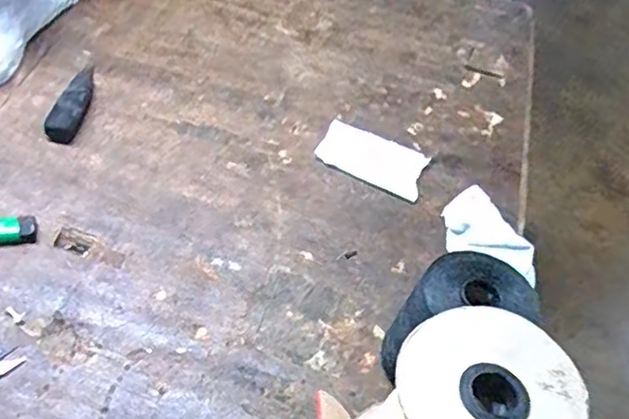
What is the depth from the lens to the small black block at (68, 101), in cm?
58.6
